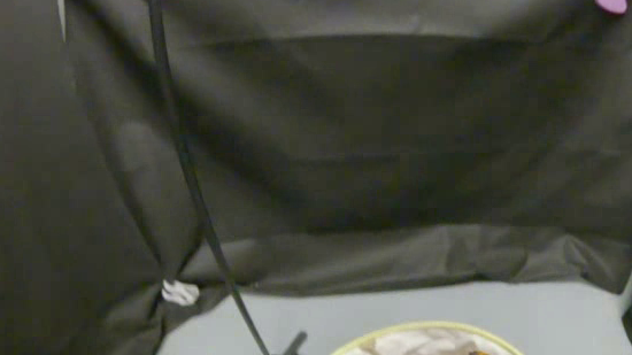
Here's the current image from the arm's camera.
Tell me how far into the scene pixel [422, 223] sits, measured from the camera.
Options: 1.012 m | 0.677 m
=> 1.012 m
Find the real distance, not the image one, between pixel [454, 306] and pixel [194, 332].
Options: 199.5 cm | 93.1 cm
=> 93.1 cm
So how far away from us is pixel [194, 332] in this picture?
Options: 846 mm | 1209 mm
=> 1209 mm
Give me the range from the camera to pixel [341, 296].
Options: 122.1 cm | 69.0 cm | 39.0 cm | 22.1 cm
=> 122.1 cm
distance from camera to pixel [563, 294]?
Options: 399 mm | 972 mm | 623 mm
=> 972 mm
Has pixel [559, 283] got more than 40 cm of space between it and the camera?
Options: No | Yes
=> Yes
